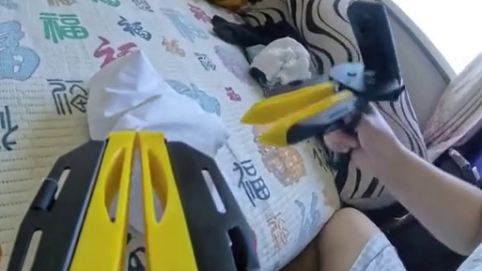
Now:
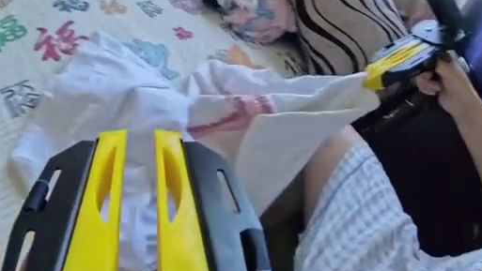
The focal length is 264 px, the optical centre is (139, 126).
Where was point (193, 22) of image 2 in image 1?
[241, 88]
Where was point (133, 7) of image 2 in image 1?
[191, 54]
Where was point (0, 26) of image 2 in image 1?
[61, 20]
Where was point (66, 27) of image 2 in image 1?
[128, 47]
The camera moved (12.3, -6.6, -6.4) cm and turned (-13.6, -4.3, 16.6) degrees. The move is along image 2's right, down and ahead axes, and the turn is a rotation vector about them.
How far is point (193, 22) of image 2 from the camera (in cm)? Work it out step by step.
Same point in image 1: (241, 88)
Lens distortion: too large to triangulate
Depth: about 71.5 cm
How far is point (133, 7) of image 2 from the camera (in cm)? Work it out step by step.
Same point in image 1: (191, 54)
Lens distortion: too large to triangulate
Depth: about 69.1 cm
